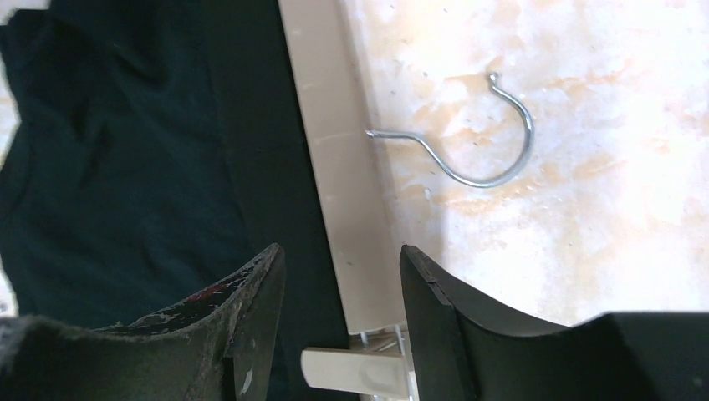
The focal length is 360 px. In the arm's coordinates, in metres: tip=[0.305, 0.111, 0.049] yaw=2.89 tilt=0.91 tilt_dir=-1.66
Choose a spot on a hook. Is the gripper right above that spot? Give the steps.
Hook: at (498, 180)
Going straight down, the gripper lands at: (361, 244)
Gap right in the image ≈ 0.066 m
Gap up in the image ≈ 0.032 m
Image right, in the arm's axes = (cos(yaw), sin(yaw)) = (cos(2.89), sin(2.89)) = (-0.969, 0.249)
Image up, in the arm's axes = (-sin(yaw), cos(yaw)) = (-0.249, -0.969)
Move = gap right × image right + gap up × image up = 0.066 × (-0.969, 0.249) + 0.032 × (-0.249, -0.969) = (-0.072, -0.015) m
Target = tip + move = (0.305, 0.111) + (-0.072, -0.015) = (0.233, 0.096) m
Distance to move = √((-0.072)² + (-0.015)²) = 0.074 m
Lined up (within 0.02 m)? 0.074 ≥ 0.02, so no
